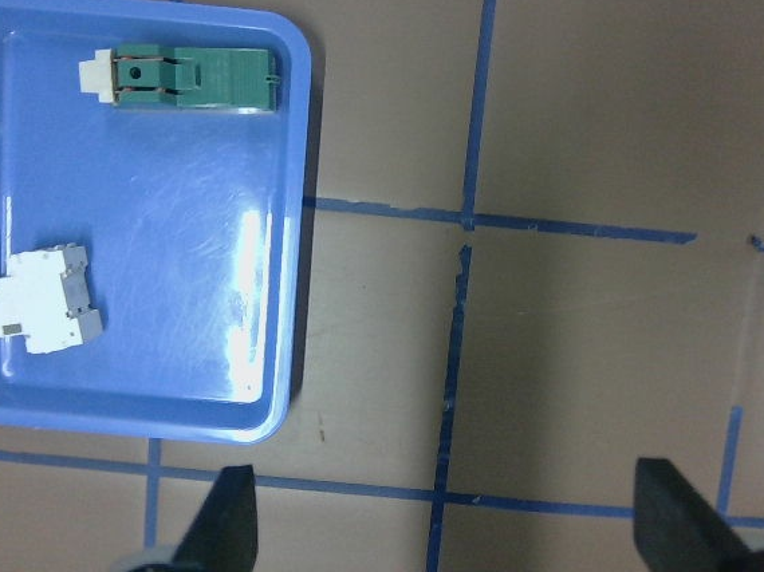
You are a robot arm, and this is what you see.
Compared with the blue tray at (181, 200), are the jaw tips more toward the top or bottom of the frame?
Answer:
bottom
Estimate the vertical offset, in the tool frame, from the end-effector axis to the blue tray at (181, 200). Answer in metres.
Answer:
0.061 metres up
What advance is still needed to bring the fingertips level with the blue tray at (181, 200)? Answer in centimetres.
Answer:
34.0 centimetres
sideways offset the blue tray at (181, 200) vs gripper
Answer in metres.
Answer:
0.182 metres to the left
